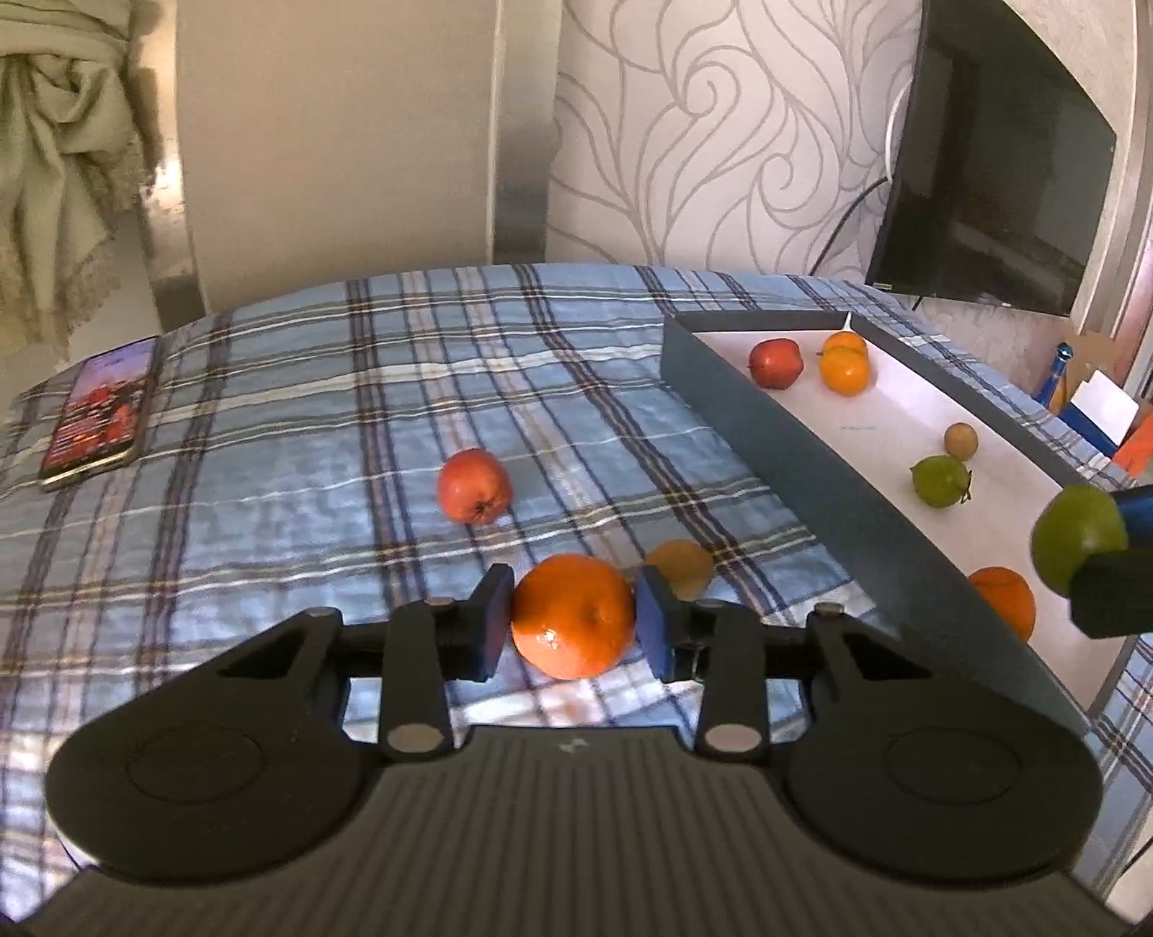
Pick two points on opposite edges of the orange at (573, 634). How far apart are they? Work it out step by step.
True size ≈ 3.4 cm
Edges: (573, 554), (573, 678)
Size in the image = 678 − 554 = 124 px
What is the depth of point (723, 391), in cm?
27.1
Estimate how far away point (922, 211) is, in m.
0.574
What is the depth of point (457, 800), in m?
0.048
